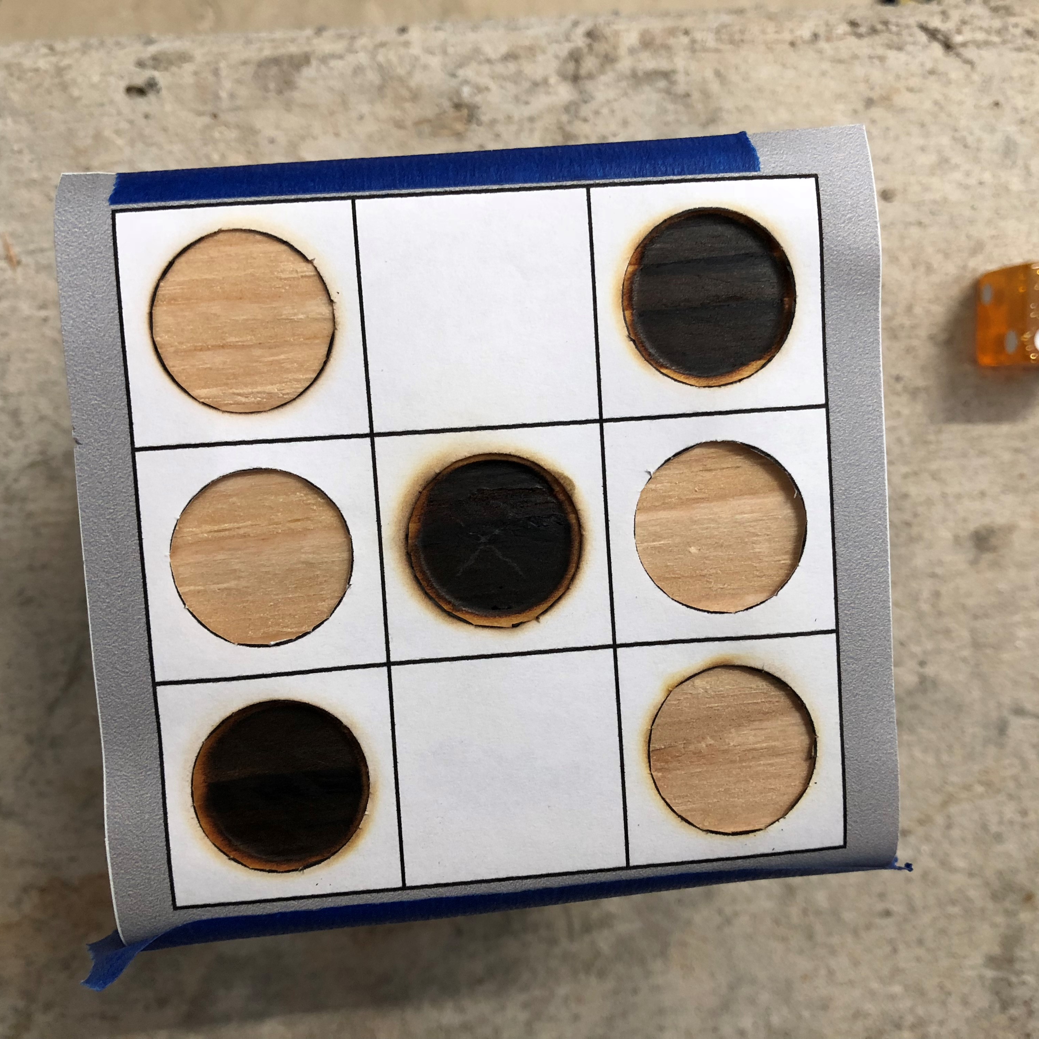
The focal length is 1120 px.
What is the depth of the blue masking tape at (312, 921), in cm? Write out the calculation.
Edges: (88, 988), (696, 884)
True span: about 8.2 cm
Apparent span = sqrt((696 - 88)^2 + (988 - 884)^2) = 617 px
Depth = focal length * true span / apparent span = 1120 * 8.2 / 617 = 14.9 cm
